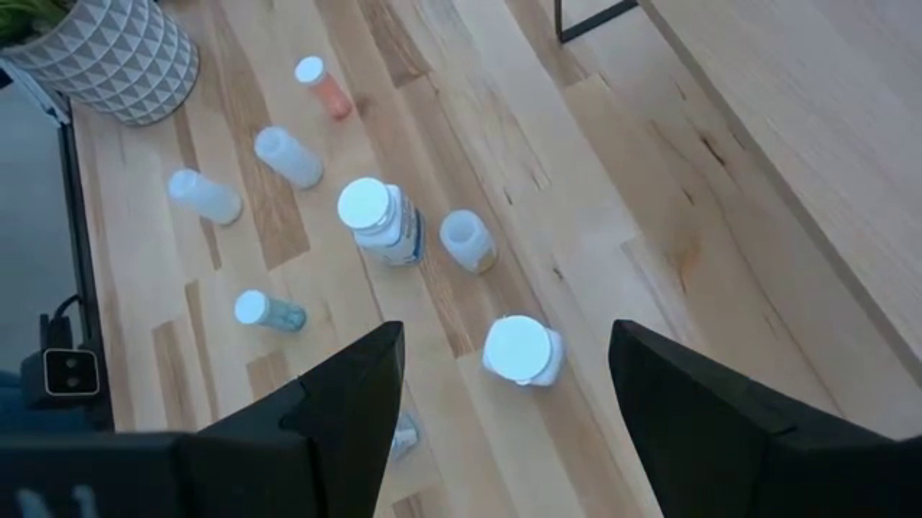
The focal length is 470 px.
[request] If this photo were rotated 90 degrees counterclockwise, would the cap at x=516, y=350 be above or below the slim translucent orange bottle at x=311, y=74?
1) above
2) below
[reply] 1)
[request] Pulling the slim translucent orange bottle at x=311, y=74 toward the side edge of the photo it's closest to: right or left?
1) left
2) right
[reply] 1)
